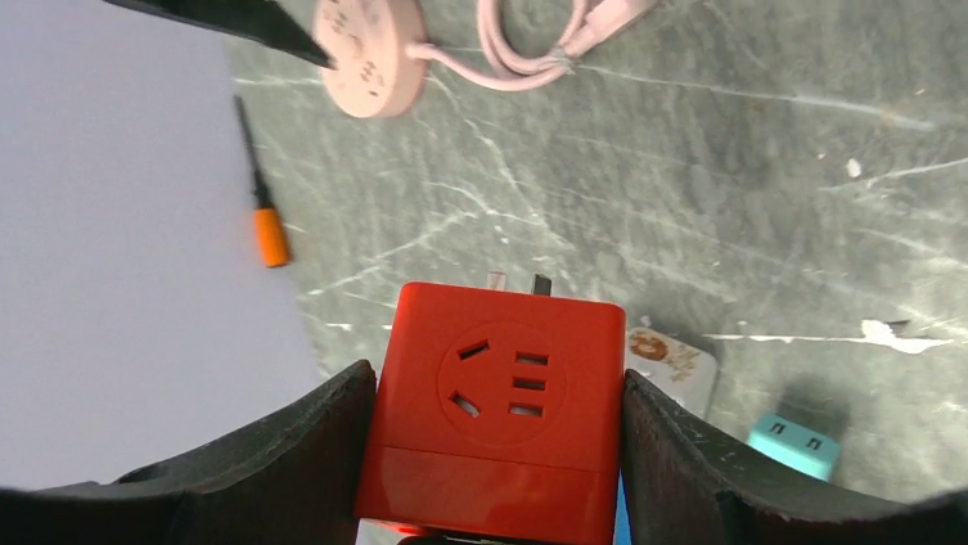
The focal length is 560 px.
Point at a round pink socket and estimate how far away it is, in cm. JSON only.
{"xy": [364, 28], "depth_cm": 39.7}
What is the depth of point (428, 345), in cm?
12.5
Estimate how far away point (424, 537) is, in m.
0.107
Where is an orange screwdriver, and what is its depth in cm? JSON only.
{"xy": [266, 217], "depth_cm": 60.1}
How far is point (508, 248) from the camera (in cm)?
40.9
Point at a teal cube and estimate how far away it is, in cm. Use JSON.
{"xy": [796, 446], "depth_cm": 27.5}
